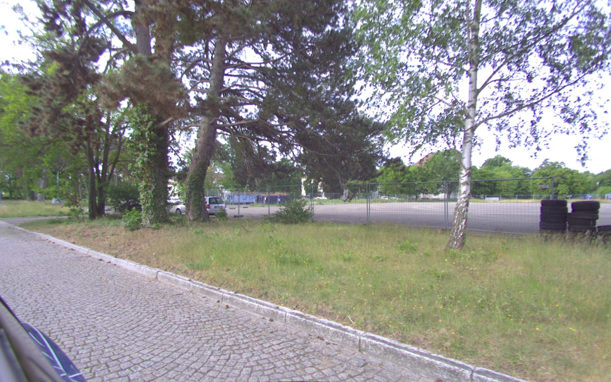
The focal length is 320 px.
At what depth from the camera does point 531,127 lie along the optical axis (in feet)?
26.1

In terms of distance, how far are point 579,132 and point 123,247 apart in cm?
1142

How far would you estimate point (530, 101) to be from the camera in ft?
26.0

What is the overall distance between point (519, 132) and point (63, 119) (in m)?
15.7

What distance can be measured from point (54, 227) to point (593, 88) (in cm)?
1953

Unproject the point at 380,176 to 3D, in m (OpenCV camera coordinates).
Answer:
(3.33, -0.55, 13.26)

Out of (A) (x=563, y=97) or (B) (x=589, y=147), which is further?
(A) (x=563, y=97)

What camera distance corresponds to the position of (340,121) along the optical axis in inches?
441

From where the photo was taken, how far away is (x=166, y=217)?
37.7 feet

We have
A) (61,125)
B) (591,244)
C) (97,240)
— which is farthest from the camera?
(61,125)

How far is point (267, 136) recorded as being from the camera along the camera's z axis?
21.6 meters

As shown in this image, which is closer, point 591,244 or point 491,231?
point 591,244

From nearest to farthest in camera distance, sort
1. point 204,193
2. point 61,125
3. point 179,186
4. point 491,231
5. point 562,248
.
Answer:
1. point 562,248
2. point 491,231
3. point 61,125
4. point 204,193
5. point 179,186

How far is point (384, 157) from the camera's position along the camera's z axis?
1134 centimetres

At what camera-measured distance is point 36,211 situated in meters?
27.8

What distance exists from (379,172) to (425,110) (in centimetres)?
471

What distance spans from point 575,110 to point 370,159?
6.08m

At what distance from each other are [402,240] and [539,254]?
3114 millimetres

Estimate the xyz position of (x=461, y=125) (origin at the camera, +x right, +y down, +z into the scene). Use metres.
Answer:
(4.01, -1.56, 7.90)

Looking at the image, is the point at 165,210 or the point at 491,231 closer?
the point at 491,231

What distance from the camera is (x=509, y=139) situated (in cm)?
734

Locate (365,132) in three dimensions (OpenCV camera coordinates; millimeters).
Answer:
(2181, -1880, 10698)

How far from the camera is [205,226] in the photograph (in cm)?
1205
